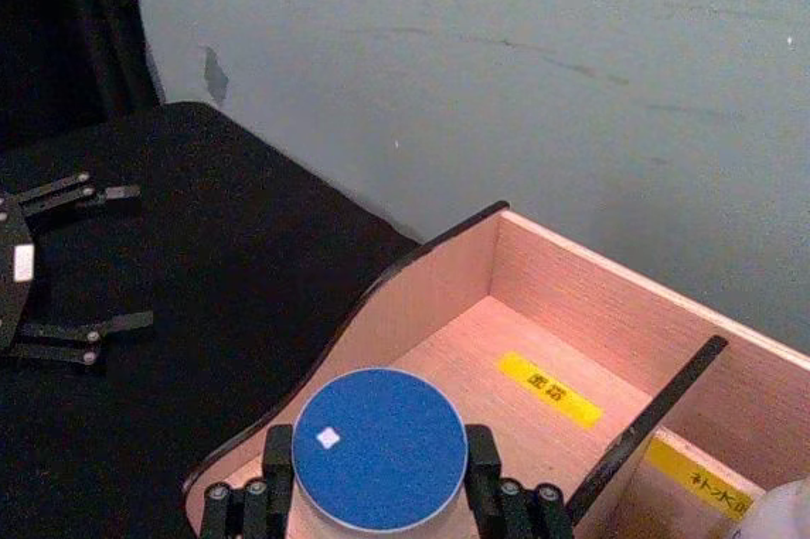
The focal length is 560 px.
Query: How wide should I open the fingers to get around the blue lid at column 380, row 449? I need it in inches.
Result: 1.8
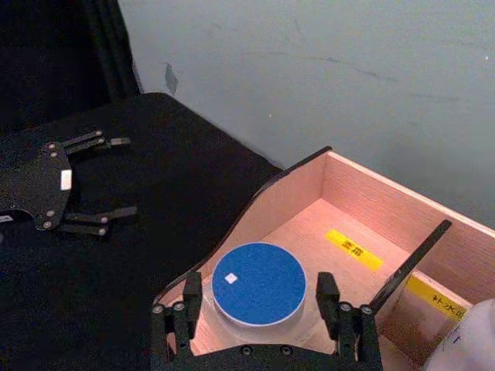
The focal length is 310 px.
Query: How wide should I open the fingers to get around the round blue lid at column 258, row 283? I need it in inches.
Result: 1.8
